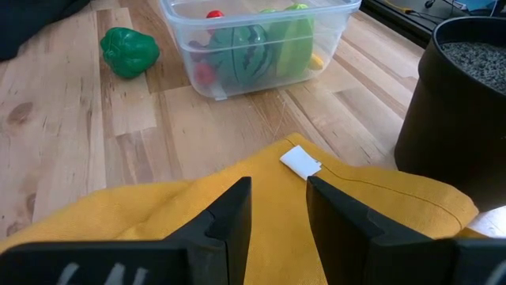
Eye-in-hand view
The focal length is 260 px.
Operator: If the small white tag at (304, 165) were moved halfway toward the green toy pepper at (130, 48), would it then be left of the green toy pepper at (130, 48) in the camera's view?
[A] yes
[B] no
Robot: B
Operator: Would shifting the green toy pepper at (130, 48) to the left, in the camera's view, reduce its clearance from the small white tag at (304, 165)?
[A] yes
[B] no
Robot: B
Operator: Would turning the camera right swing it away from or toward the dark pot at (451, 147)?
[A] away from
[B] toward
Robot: B
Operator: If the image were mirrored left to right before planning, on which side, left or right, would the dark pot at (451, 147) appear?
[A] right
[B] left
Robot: B
